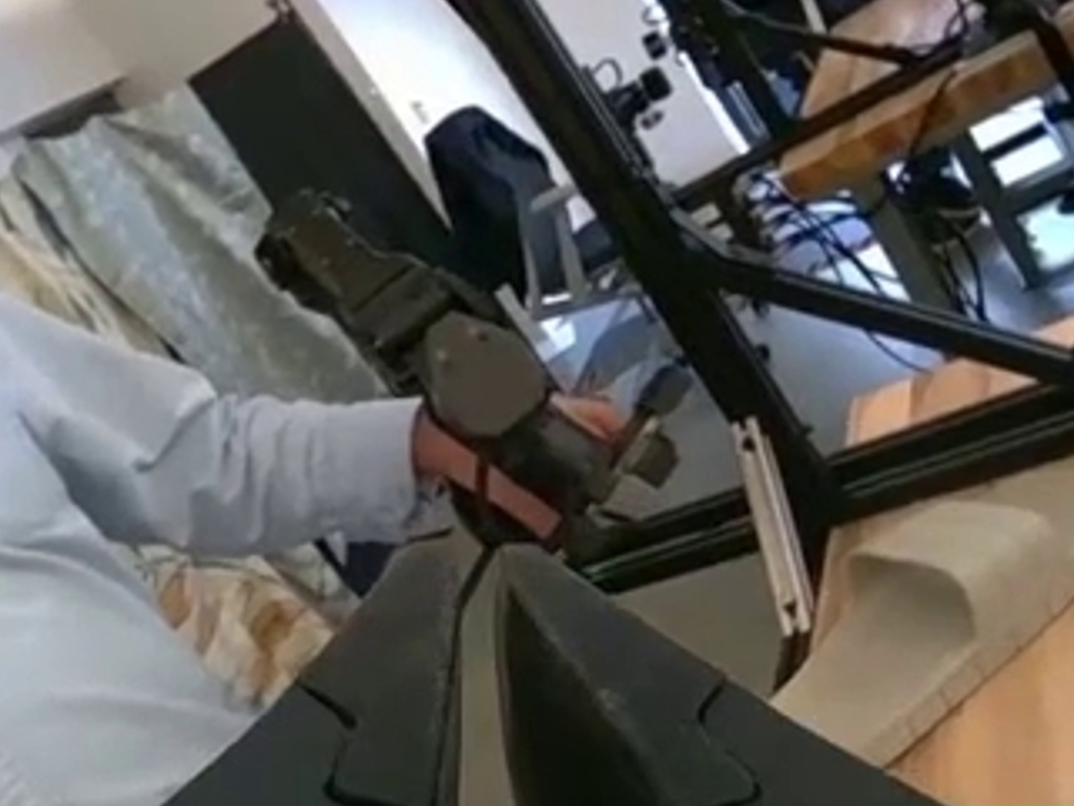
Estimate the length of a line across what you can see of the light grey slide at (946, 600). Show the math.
Physical size ≈ 9.3 cm
Endpoints: (883, 529), (1003, 664)
Apparent size = sqrt((1003 - 883)^2 + (664 - 529)^2) = 181 px
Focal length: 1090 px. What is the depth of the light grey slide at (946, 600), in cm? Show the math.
Depth = focal length * physical size / apparent size = 1090 * 9.3 / 181 = 56.0 cm
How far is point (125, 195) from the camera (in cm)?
320.3
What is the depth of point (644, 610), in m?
0.852
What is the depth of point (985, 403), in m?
0.763
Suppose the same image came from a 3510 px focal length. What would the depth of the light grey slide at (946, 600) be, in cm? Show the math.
Depth = focal length * physical size / apparent size = 3510 * 9.3 / 181 = 180.3 cm
